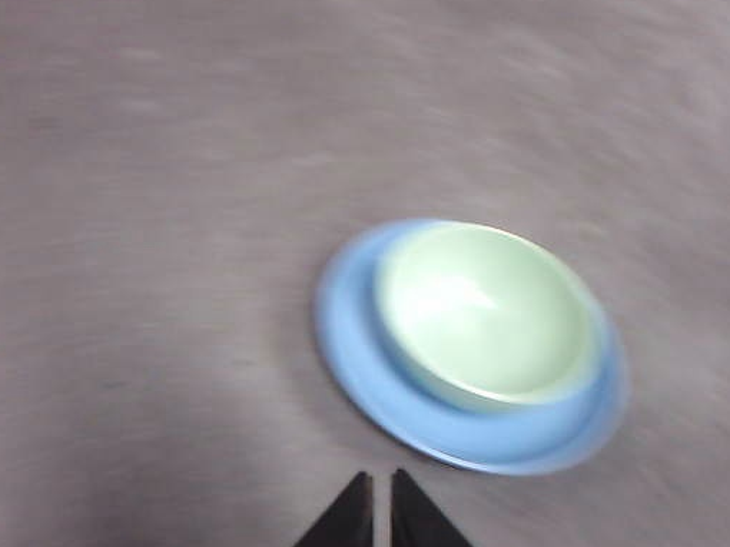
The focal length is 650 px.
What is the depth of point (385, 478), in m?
0.38
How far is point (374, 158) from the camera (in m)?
0.56
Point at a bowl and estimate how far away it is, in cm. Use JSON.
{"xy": [488, 320], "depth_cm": 46.1}
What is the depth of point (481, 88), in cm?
65.5
